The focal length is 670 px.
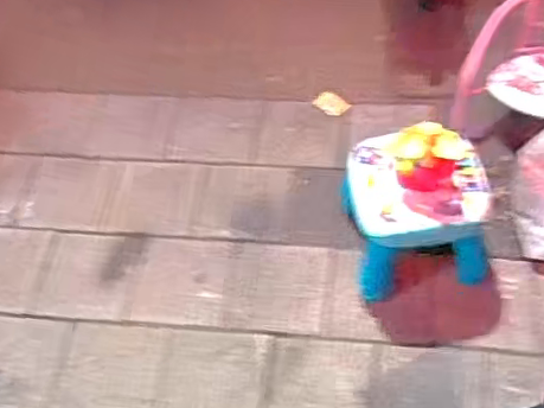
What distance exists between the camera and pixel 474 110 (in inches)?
70.09

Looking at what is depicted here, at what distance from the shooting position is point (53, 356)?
5.220 ft

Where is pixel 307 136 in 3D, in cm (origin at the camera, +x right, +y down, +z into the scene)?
(10.7, -19.5, 196.1)

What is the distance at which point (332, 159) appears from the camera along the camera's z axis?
6.590 feet

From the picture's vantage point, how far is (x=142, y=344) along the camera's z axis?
5.190 feet

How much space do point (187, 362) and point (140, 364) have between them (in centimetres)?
11.2

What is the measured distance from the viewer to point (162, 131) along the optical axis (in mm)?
1893

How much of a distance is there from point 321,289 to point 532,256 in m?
0.512

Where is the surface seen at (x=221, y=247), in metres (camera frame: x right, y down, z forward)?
(-0.127, 0.111, 1.691)

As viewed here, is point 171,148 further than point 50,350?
Yes

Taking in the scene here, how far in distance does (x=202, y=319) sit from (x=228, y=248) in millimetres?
198

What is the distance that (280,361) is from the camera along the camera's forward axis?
153.0cm

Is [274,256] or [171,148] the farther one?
[171,148]

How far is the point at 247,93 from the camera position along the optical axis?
2345 millimetres

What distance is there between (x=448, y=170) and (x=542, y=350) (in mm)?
465

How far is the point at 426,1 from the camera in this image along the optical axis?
82.38 inches

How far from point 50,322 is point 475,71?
1.240 meters

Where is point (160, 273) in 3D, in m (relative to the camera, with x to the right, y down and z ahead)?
(-0.275, 0.174, 1.662)

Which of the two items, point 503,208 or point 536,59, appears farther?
point 536,59

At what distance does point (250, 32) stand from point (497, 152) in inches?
35.48

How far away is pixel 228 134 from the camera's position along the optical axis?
191.9cm
